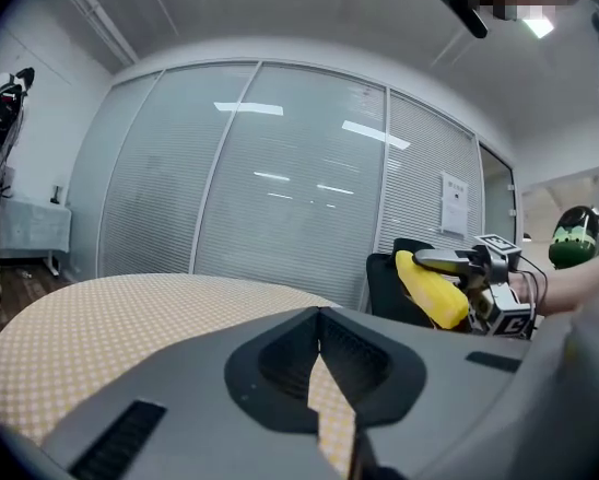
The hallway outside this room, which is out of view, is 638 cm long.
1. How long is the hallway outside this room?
638 cm
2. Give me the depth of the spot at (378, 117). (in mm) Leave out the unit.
966
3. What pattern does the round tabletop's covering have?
A small checked pattern
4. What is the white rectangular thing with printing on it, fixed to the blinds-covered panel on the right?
It looks like a paper notice or sign.
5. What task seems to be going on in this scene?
Someone seems to be using a hand-held gripper to handle a yellow object at a table.
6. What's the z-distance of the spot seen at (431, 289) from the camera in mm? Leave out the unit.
178
